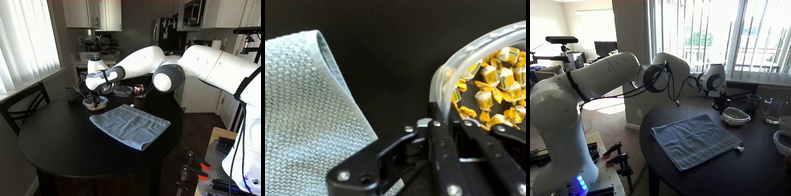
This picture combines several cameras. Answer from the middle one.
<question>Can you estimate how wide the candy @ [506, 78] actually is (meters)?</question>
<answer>0.015</answer>
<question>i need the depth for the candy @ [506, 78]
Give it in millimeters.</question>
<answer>201</answer>
